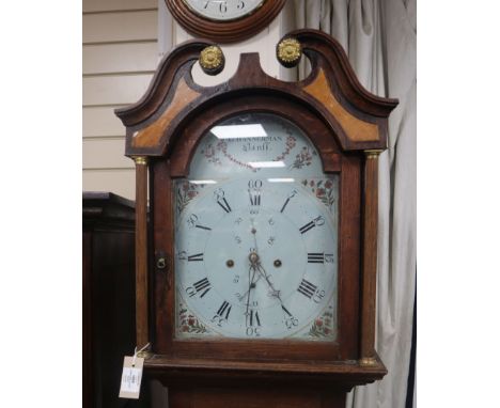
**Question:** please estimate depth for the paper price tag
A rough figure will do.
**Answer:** 855 mm

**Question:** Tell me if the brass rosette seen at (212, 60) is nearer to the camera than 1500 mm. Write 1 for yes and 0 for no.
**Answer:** 1

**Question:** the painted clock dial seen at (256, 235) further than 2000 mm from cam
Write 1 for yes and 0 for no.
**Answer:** 0

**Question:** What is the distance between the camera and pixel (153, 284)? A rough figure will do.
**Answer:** 893 mm

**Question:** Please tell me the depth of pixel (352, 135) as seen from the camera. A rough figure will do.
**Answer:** 848 mm

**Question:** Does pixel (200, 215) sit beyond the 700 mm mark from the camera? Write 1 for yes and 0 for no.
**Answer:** 1

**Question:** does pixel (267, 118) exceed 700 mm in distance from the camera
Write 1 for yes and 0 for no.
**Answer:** 1

